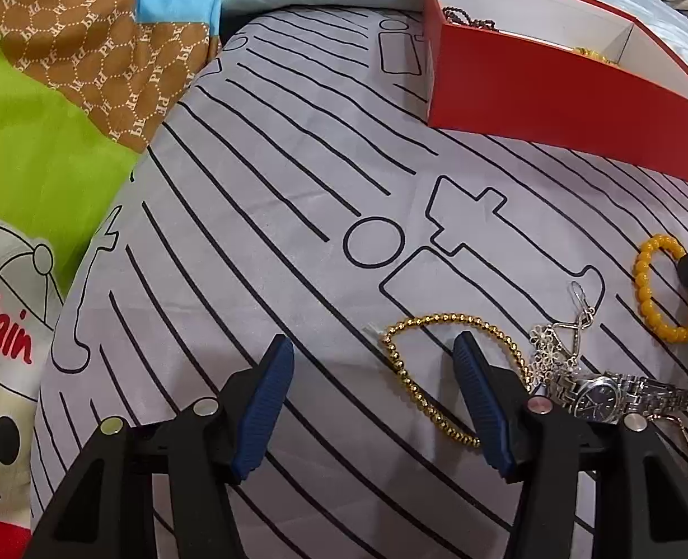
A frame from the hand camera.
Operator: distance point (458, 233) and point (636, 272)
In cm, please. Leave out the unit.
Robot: 10.0
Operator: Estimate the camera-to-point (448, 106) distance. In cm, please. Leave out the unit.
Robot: 16.2
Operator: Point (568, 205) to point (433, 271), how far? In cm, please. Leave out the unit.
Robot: 8.7
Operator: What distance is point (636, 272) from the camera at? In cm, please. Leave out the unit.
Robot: 12.8
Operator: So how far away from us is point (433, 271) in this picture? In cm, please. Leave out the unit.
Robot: 13.8
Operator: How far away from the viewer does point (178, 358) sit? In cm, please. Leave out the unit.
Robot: 12.6
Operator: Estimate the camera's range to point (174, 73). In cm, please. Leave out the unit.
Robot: 24.7
